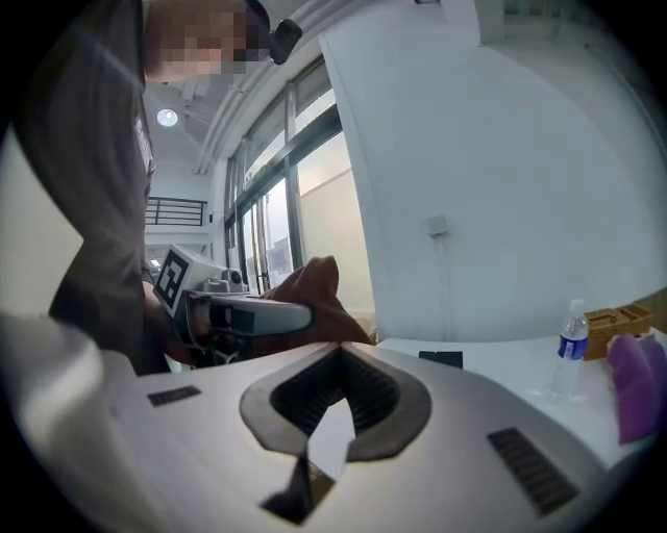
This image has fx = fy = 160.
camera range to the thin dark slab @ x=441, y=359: 322 mm.
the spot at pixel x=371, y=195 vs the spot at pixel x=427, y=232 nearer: The spot at pixel x=427, y=232.
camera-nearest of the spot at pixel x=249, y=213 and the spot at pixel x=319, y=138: The spot at pixel x=319, y=138.
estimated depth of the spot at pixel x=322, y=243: 1403 mm.
